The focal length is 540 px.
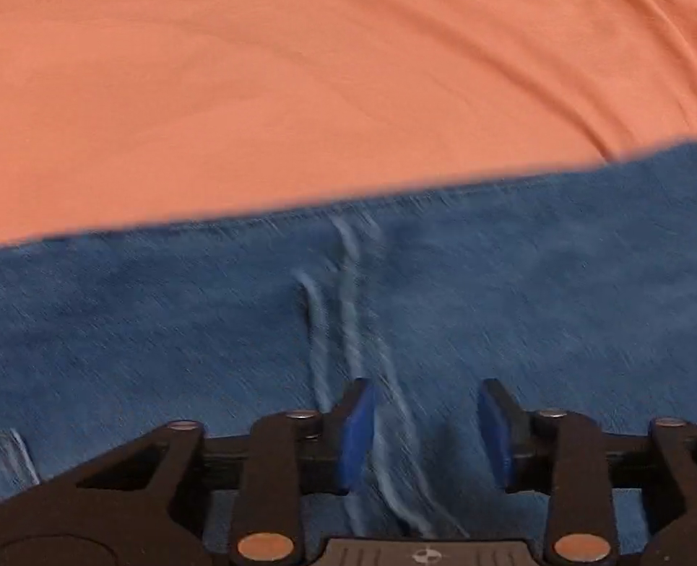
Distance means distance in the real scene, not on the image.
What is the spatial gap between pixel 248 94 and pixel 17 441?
264 mm

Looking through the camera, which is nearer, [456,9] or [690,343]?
[690,343]

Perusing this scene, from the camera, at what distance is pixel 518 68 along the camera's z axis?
35.8 cm

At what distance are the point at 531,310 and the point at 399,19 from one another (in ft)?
1.007

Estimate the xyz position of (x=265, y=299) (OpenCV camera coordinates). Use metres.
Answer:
(-0.034, 0.007, 0.216)

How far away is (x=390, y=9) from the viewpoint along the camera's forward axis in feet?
1.410

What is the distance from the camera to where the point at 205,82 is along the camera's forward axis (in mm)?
362

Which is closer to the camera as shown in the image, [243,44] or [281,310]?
[281,310]

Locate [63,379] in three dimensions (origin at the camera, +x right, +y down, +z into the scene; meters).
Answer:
(-0.113, 0.038, 0.190)

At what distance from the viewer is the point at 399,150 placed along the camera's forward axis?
307 millimetres

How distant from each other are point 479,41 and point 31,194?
1.126 feet

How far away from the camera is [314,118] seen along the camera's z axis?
330mm

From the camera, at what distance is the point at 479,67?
36.8cm

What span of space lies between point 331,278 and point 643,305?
142mm

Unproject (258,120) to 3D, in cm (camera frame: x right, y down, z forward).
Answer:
(-5.8, -10.2, 32.9)

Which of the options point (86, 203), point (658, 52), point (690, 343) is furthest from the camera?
point (658, 52)

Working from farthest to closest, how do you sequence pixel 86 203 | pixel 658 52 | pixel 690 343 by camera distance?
pixel 658 52 → pixel 86 203 → pixel 690 343

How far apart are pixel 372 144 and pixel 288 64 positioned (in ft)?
0.383

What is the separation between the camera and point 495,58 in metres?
0.369

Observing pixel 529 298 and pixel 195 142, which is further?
pixel 195 142

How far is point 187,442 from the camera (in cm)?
9.3

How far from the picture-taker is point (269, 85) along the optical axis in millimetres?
356

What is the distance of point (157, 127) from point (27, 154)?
97 mm
